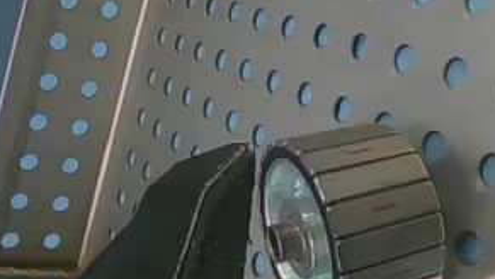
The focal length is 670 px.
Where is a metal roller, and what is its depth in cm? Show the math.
Position in the image: (349, 201)
Edges: (268, 245), (439, 209)
Span in pixels = sqrt((439 - 268)^2 + (245 - 209)^2) = 175 px
Actual span: about 3.1 cm
Distance from the camera = focal length * actual span / span in pixels = 670 * 3.1 / 175 = 11.9 cm
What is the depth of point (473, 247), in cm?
12.2
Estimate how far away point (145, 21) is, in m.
0.244
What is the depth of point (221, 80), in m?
0.198
